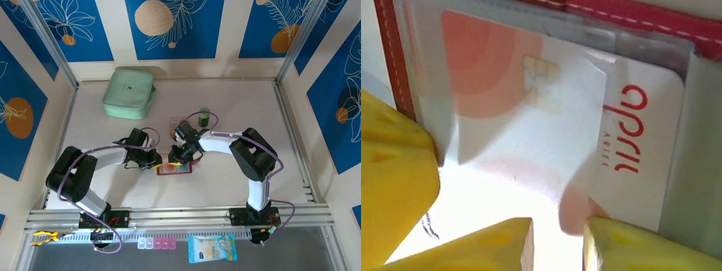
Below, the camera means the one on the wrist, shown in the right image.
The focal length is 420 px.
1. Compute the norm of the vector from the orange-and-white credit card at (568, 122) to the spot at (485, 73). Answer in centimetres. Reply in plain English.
The real-world distance between the orange-and-white credit card at (568, 122) and the spot at (485, 73) is approximately 2.3 centimetres.
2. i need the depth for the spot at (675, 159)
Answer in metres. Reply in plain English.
Along the camera's viewing axis, the spot at (675, 159) is 0.073 metres out.
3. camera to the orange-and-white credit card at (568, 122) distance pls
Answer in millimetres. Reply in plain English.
The camera sees the orange-and-white credit card at (568, 122) at a depth of 85 millimetres.
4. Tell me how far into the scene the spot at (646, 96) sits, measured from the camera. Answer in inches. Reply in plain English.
Relative to the camera, the spot at (646, 96) sits at a depth of 2.8 inches.
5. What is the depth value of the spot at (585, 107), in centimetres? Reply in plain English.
The z-distance from the camera to the spot at (585, 107) is 8.0 centimetres.
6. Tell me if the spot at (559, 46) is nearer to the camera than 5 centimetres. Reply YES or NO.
NO.
